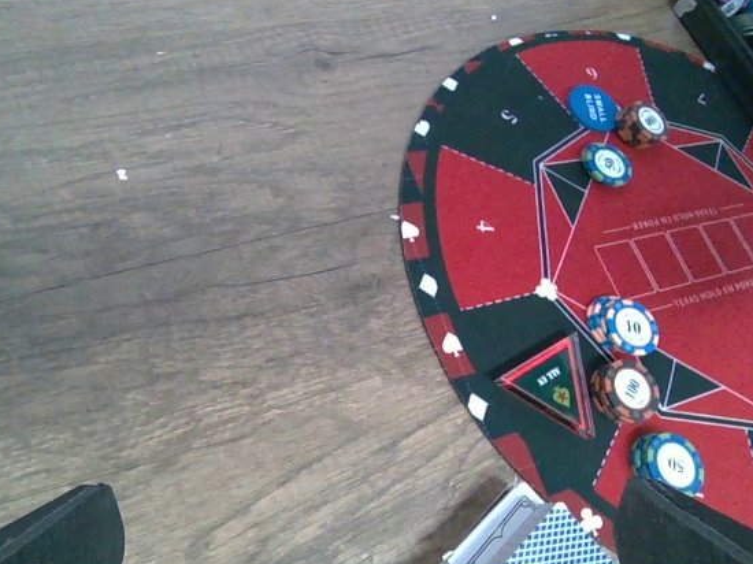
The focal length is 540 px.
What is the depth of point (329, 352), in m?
0.322
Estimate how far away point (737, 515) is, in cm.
34.2
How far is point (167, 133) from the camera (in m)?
0.354
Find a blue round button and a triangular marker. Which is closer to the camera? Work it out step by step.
Blue round button: at (593, 106), depth ≈ 45.9 cm
Triangular marker: at (549, 379), depth ≈ 34.2 cm
Depths: 34.2 < 45.9
Closer: triangular marker
